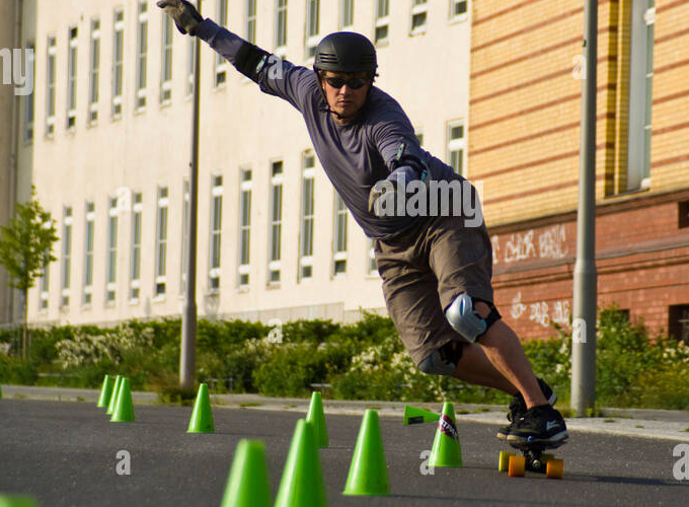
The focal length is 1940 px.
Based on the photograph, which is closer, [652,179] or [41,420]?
[41,420]

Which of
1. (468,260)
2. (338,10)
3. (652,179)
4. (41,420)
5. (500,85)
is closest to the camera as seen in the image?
(468,260)

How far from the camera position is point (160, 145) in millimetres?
46853

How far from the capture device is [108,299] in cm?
4906

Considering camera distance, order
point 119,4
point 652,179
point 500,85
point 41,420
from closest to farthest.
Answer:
point 41,420 → point 652,179 → point 500,85 → point 119,4

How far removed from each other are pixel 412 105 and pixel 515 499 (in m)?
27.1

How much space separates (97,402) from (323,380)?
554cm

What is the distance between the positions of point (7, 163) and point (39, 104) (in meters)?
2.94

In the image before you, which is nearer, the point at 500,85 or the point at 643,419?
the point at 643,419

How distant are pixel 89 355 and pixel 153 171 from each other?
8.57 m

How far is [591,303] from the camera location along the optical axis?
19.0 m

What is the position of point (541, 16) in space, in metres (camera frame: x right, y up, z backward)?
(3.10, 3.73, -30.40)

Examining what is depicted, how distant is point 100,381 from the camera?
114ft

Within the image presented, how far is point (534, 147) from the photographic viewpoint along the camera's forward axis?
99.1 ft

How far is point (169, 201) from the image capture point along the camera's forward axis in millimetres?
46408

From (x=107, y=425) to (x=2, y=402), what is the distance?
7.09 metres

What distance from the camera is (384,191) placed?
966cm

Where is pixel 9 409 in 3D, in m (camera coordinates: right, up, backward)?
(-3.48, -1.62, -20.32)

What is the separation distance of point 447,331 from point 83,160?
4179 centimetres

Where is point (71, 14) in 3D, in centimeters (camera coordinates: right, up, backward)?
(-725, 635, -5184)

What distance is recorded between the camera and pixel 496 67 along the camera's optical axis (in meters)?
31.8

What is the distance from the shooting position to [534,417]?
10.0 m

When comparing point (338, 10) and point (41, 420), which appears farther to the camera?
point (338, 10)
